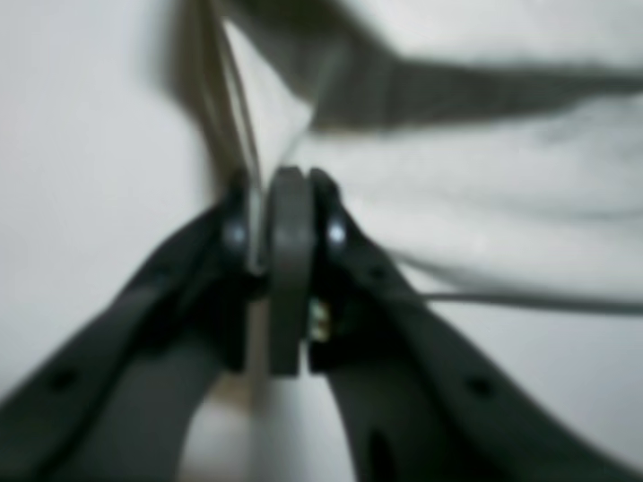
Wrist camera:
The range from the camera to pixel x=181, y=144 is 4.8 inches.
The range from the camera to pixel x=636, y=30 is 5.0 inches.
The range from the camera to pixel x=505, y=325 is 5.9 inches.
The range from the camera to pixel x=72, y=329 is 5.1 inches.
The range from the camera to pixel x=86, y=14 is 4.4 inches.
